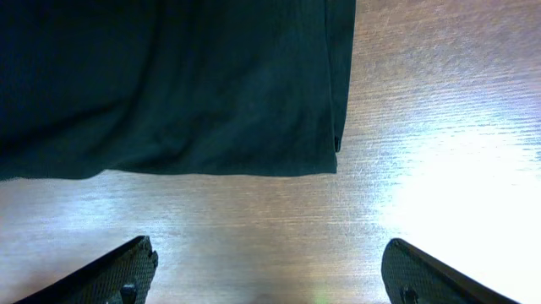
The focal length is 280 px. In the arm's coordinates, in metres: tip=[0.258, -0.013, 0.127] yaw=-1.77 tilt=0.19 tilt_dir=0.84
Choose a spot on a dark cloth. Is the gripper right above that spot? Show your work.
Dark cloth: pixel (158, 87)
Going straight down, the gripper lands at: (296, 139)
Gap right in the image ≈ -0.115 m
Gap up in the image ≈ 0.039 m
Image right, in the arm's axes = (cos(yaw), sin(yaw)) = (cos(-1.77), sin(-1.77)) = (-0.198, -0.980)
Image up, in the arm's axes = (-sin(yaw), cos(yaw)) = (0.980, -0.198)
Move = gap right × image right + gap up × image up = -0.115 × (-0.198, -0.980) + 0.039 × (0.980, -0.198) = (0.061, 0.105) m
New position = tip + move = (0.258, -0.013) + (0.061, 0.105) = (0.319, 0.092) m
Length of the move = √(0.061² + 0.105²) = 0.121 m
Lined up (within 0.02 m)? 0.121 ≥ 0.02, so no
